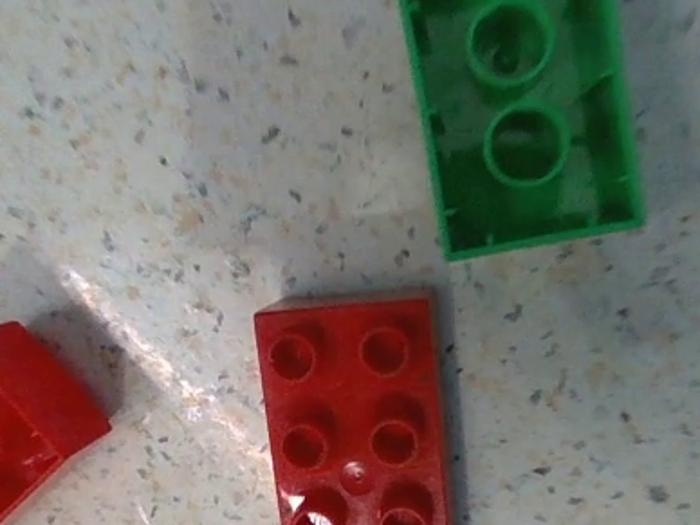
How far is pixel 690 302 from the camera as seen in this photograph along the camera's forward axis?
13.0 cm

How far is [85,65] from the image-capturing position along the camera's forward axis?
14.7 centimetres

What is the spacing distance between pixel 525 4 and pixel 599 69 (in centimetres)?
1.6

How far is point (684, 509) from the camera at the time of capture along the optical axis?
0.437ft

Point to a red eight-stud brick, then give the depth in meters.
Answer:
(356, 464), 0.126 meters

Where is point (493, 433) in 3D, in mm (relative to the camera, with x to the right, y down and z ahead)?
(29, 34, 138)

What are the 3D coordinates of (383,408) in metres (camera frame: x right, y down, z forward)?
(0.006, 0.026, 0.123)

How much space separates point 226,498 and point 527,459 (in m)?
0.07

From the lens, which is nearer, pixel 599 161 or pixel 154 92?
pixel 599 161

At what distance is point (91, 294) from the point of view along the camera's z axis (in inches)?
5.95

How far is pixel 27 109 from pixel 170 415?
0.231 feet

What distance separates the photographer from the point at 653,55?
0.13 meters

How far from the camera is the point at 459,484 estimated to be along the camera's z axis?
0.14 metres

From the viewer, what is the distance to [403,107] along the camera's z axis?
0.447 ft

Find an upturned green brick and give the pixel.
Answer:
[518,80]

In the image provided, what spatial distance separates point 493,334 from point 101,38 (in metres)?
0.10

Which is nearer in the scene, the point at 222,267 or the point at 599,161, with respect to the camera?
the point at 599,161

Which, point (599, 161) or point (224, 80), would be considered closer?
point (599, 161)

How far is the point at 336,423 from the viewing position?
0.12 meters
